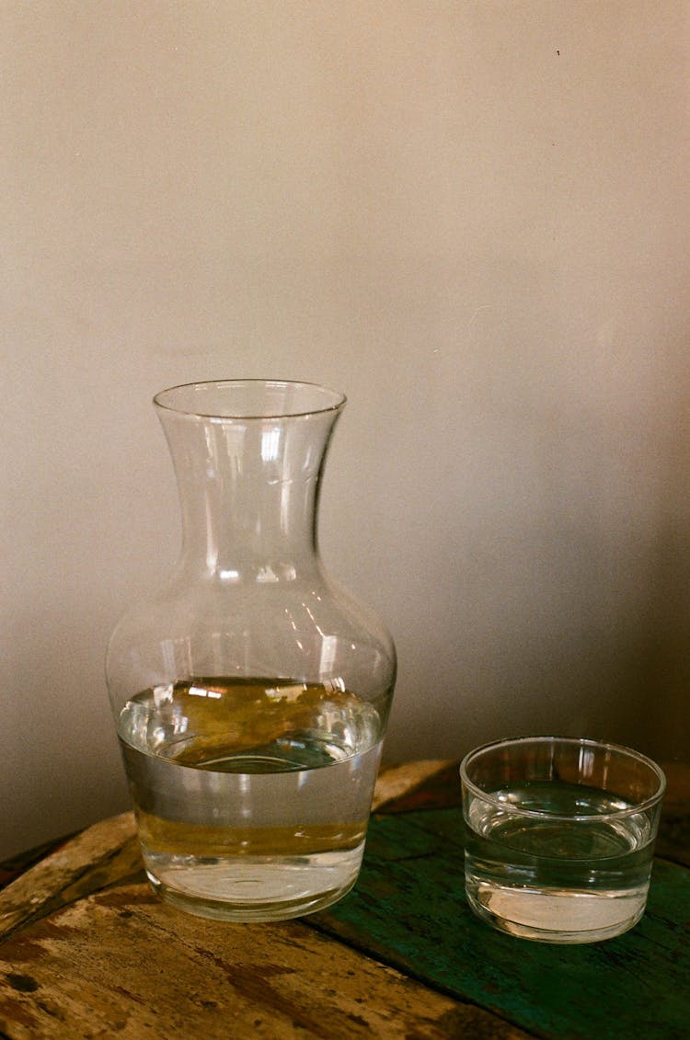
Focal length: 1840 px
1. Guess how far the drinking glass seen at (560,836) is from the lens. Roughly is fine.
about 30 in
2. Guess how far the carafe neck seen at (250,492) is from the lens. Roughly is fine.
about 30 in
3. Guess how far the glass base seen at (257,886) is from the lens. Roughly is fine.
about 30 in
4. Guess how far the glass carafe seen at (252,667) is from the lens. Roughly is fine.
about 31 in
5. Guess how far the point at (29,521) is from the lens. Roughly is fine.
about 38 in
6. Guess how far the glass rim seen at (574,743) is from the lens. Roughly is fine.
about 32 in
